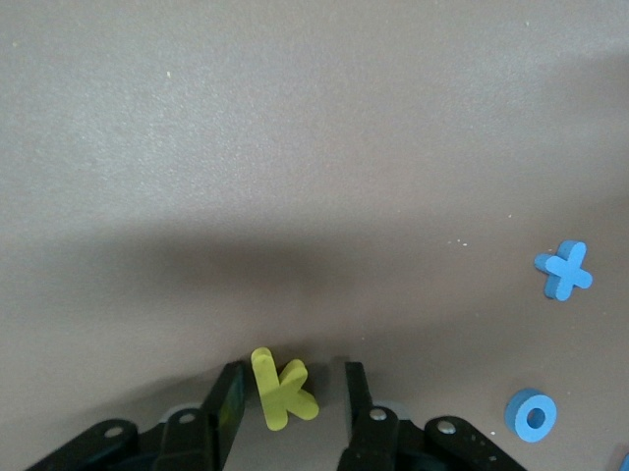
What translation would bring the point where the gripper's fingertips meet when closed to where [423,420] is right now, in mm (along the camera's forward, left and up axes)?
(14, -60, -23)

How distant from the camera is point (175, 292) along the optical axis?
14.5 cm

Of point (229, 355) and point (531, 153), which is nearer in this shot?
point (229, 355)

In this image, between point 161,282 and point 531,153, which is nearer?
point 161,282

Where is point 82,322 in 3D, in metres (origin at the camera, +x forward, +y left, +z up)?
(0.138, 0.086, -0.030)

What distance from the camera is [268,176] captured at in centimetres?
14.9

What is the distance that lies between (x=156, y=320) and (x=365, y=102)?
11.9 centimetres

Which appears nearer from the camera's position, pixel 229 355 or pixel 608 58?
pixel 229 355

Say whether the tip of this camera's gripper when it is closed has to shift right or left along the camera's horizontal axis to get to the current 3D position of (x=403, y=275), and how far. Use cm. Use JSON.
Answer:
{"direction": "right", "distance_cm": 4.8}

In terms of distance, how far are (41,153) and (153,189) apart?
3.8cm

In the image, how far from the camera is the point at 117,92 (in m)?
0.133

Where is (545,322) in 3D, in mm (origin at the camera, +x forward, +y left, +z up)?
(190, -115, -42)

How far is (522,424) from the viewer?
0.185 metres

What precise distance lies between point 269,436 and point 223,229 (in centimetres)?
8.9

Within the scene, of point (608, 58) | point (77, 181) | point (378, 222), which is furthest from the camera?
point (608, 58)

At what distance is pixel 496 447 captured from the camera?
9.9cm

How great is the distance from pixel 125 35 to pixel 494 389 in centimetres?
21.9

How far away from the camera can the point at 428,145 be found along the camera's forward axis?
0.540ft

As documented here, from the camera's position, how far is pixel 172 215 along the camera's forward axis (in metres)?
0.142

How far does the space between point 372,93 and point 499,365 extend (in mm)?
142

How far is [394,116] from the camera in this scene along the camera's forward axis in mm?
159

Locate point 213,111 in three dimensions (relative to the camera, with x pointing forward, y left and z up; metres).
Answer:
(0.142, 0.039, 0.048)

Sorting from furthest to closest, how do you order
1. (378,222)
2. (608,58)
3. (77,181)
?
(608,58) > (378,222) > (77,181)

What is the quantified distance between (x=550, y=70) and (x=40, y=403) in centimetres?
25.4

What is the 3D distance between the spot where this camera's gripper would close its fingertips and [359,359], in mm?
30

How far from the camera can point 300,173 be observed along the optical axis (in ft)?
0.498

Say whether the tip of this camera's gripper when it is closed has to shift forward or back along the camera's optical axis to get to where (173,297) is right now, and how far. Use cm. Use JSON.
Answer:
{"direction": "back", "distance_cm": 2.0}
